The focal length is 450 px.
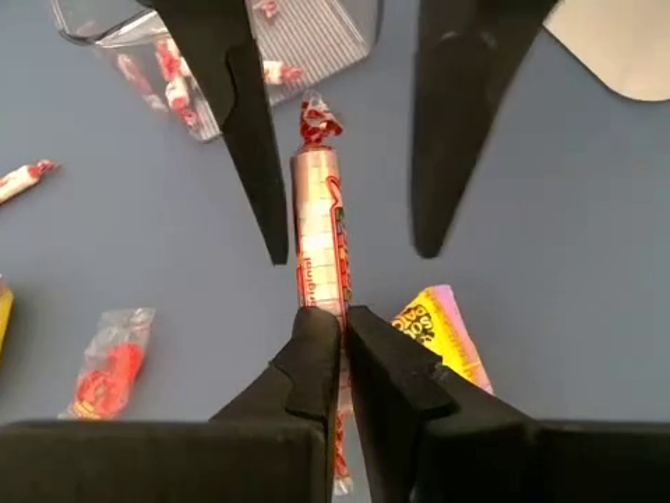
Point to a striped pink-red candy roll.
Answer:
(318, 224)

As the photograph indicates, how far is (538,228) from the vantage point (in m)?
0.226

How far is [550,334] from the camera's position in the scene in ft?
0.684

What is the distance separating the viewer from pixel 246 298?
234mm

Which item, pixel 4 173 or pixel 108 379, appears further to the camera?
pixel 4 173

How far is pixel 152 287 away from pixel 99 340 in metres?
0.039

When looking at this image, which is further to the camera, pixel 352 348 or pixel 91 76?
pixel 91 76

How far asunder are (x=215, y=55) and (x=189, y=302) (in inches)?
6.82

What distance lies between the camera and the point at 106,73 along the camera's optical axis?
30.4cm

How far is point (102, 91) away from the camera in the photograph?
299mm

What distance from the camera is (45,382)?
0.234 meters

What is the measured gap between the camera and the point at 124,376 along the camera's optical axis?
0.221 m

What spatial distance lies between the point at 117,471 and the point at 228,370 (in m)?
0.196

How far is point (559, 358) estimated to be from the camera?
20.5 centimetres

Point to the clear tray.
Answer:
[339, 42]

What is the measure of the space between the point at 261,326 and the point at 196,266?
5.2 cm

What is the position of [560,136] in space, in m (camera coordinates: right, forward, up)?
(0.115, 0.240, 0.059)

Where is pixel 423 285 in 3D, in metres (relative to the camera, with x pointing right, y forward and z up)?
(0.043, 0.224, -0.017)

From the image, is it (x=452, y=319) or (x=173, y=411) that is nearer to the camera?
(x=452, y=319)
